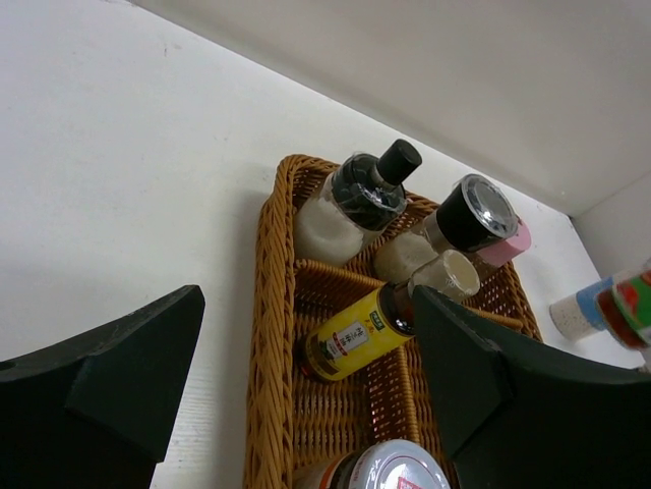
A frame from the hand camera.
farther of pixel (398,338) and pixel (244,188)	pixel (244,188)
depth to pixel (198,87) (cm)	44
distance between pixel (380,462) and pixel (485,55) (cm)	57
